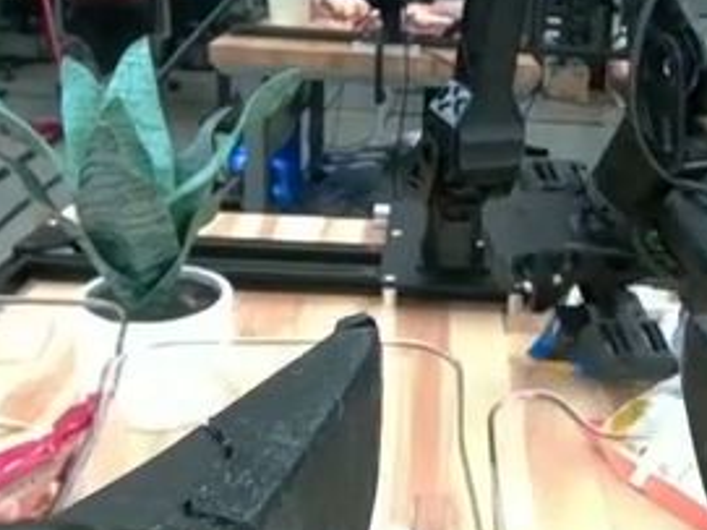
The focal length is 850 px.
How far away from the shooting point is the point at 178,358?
0.55 meters

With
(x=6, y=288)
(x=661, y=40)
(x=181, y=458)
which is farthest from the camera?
(x=6, y=288)

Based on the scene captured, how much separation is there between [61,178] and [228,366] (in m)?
0.17

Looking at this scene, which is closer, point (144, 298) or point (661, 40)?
point (661, 40)

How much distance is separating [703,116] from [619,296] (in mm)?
158

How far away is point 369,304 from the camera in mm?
739

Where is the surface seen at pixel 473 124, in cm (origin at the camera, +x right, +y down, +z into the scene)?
(9.7, -11.3, 66.4)

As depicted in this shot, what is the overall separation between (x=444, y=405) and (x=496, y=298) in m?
0.17

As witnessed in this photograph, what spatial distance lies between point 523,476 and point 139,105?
0.34m

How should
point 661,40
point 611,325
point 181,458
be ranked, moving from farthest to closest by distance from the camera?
point 611,325 > point 661,40 > point 181,458

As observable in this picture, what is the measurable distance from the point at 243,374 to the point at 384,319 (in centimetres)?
13.5

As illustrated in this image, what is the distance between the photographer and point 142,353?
0.54 metres

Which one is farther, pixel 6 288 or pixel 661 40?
pixel 6 288

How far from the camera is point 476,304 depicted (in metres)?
0.74

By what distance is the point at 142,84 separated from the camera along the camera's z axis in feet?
1.86

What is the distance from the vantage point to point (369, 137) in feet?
11.21

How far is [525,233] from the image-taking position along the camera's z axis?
556mm

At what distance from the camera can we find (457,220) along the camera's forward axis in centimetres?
72.2

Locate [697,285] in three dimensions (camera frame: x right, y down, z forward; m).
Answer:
(0.192, 0.012, 0.453)

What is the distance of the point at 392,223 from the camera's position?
828mm

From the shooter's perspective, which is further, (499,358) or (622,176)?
(499,358)

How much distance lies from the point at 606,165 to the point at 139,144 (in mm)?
284

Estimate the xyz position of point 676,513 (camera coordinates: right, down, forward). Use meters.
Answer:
(0.191, 0.146, 0.487)
